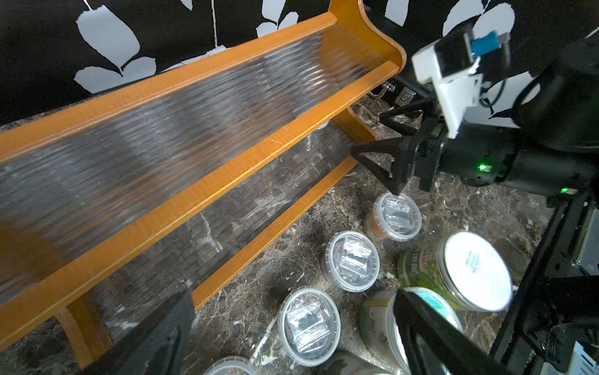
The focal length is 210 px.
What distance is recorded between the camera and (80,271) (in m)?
0.138

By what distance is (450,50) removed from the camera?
0.638 ft

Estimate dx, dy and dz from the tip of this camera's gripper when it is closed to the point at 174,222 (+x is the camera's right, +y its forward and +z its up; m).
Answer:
(-0.092, 0.067, 0.022)

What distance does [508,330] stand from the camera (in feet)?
1.056

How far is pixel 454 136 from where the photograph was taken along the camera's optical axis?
222 mm

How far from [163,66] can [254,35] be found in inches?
9.23

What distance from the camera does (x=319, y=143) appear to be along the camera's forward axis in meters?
0.421

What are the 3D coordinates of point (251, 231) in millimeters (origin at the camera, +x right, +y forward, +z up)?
(-66, 324, -71)

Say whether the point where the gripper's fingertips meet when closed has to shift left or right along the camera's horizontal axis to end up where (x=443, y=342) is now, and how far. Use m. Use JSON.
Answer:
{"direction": "right", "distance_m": 0.048}

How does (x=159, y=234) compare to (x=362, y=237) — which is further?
(x=362, y=237)

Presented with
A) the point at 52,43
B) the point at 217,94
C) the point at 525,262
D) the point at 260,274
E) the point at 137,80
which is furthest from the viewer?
the point at 137,80

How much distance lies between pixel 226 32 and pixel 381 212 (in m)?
0.504

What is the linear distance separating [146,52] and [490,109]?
82.0cm

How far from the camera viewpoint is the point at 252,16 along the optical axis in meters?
0.506

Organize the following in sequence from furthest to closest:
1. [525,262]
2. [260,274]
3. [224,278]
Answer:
[525,262], [260,274], [224,278]

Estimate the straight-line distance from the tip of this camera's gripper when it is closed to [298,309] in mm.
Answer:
163

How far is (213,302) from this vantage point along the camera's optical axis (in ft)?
0.905

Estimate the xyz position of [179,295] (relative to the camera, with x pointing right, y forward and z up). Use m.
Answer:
(-0.049, 0.089, -0.045)

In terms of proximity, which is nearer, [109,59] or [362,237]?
[362,237]

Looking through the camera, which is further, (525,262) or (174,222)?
(525,262)

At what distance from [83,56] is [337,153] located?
0.480 m

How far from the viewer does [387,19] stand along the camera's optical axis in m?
0.569

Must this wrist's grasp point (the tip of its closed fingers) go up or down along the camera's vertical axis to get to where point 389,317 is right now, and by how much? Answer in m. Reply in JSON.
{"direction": "down", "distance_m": 0.090}

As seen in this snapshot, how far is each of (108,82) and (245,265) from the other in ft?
1.428

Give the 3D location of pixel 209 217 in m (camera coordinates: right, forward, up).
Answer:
(-0.130, 0.323, -0.051)

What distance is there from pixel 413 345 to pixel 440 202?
39.9 cm

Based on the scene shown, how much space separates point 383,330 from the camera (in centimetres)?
23.8
